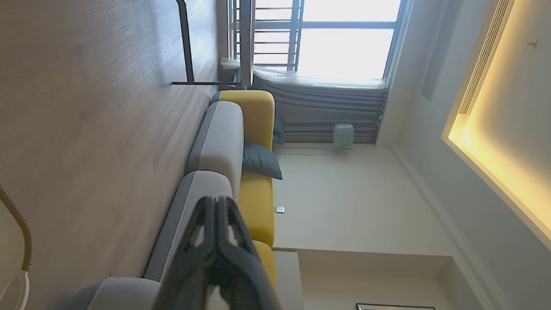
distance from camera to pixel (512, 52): 2.8 m
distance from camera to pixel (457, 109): 3.3 m
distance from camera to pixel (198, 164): 2.0 m
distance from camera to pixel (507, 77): 2.8 m
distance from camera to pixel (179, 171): 1.9 m
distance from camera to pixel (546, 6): 2.4 m
